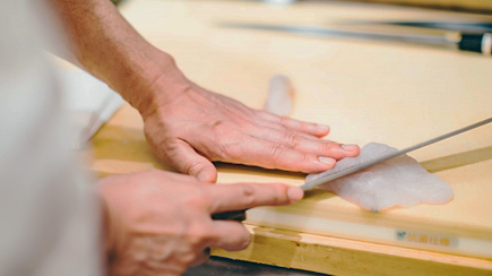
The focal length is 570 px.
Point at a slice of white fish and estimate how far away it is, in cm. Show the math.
Position in the image: (387, 181)
Endpoints: (307, 177), (452, 190)
Span in the image = √((452 - 307)² + (190 - 177)²) = 146 px
Actual span ≈ 12.0 cm
Distance = focal length × actual span / span in the image = 570 × 12.0 / 146 = 46.8 cm
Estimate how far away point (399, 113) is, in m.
0.56
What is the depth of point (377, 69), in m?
0.63
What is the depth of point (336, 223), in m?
0.47
